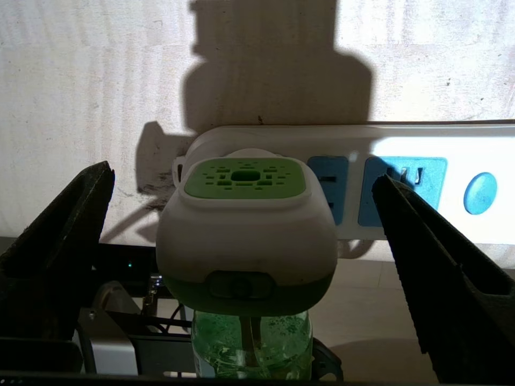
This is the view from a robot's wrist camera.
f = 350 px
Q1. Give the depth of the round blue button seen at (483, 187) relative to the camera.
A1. Depth: 15.0 centimeters.

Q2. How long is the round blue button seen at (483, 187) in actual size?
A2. I'd say 1.9 centimeters.

